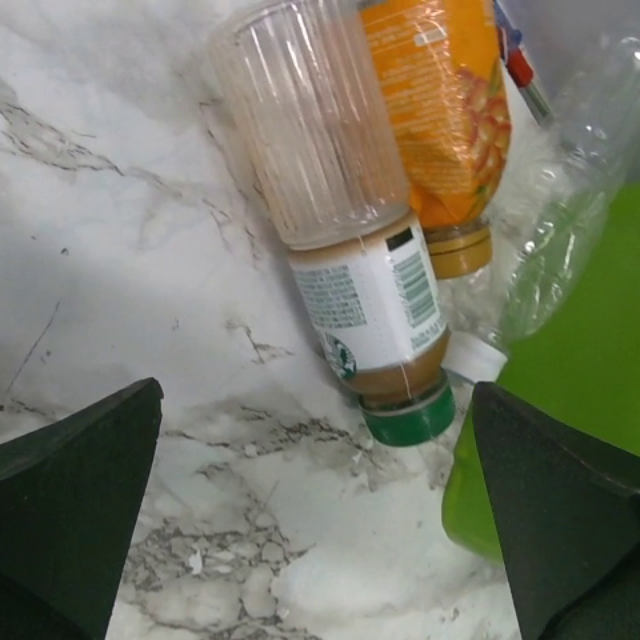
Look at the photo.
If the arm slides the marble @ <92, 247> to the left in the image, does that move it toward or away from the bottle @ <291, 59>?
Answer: Away from
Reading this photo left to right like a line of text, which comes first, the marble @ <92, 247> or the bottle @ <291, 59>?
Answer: The marble
